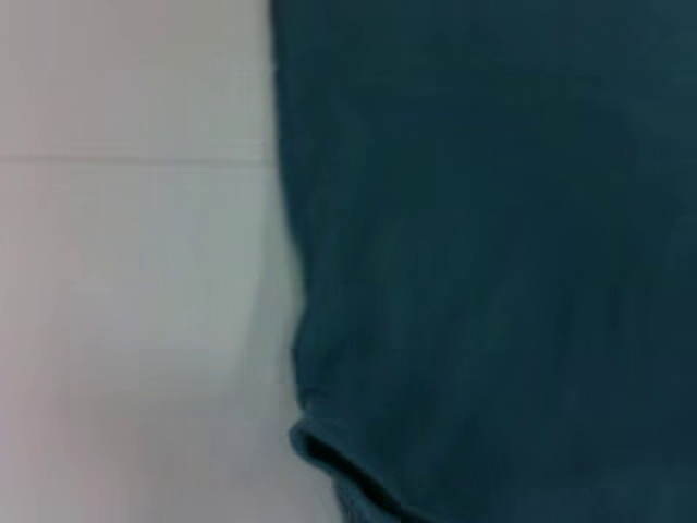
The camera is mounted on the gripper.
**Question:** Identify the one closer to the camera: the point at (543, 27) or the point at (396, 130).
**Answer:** point at (396, 130)

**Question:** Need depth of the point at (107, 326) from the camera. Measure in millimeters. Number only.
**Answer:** 284

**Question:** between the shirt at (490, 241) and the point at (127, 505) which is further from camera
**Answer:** shirt at (490, 241)

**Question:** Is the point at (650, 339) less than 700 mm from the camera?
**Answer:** Yes

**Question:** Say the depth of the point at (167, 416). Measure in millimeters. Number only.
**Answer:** 270

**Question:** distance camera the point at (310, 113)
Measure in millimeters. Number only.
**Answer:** 353

